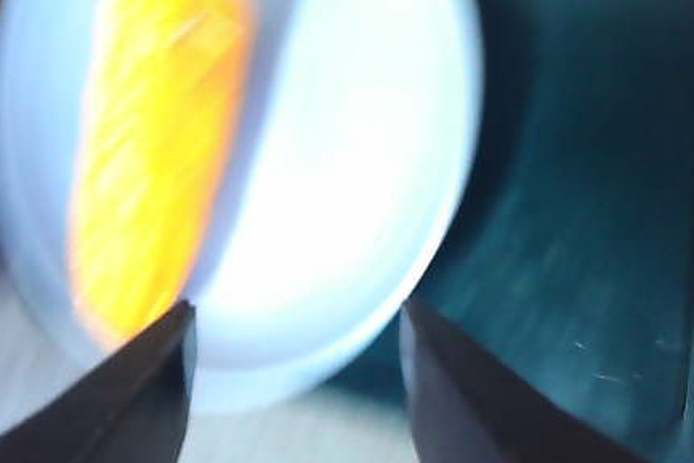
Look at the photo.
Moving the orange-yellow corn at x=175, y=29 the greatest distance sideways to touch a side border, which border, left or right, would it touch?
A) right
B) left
A
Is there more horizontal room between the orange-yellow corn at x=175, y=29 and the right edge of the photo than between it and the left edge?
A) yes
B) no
A
